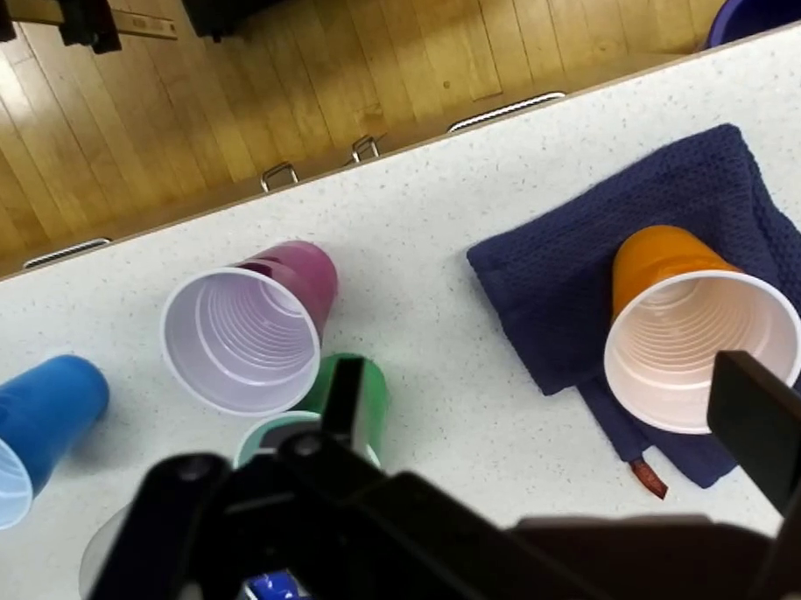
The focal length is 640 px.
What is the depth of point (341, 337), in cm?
48.6
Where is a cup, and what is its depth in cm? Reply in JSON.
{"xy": [695, 309], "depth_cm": 41.5}
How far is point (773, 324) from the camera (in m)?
0.342
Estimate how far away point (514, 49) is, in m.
1.204
